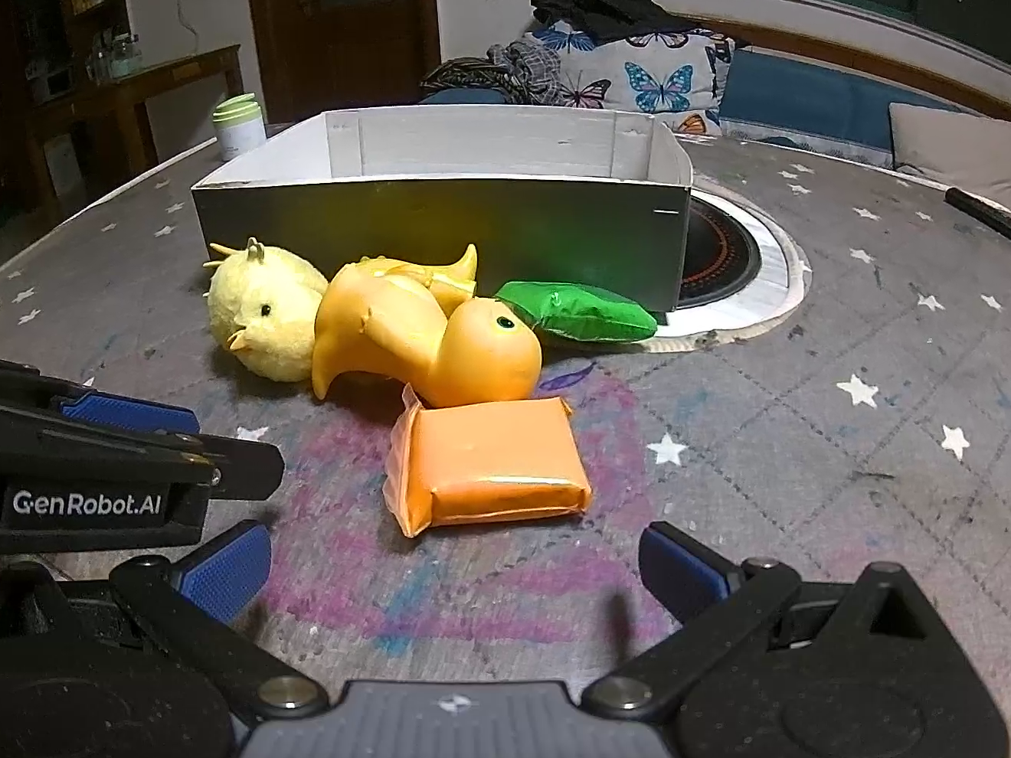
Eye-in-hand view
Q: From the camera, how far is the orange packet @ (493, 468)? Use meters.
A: 0.184 meters
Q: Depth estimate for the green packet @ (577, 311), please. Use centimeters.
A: 24.2 centimeters
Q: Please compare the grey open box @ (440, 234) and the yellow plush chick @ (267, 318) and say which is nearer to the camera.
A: the yellow plush chick
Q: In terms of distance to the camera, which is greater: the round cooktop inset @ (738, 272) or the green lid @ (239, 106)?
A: the green lid
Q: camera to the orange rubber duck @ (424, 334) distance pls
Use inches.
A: 8.4 inches
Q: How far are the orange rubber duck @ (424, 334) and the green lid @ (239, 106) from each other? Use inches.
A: 21.8 inches
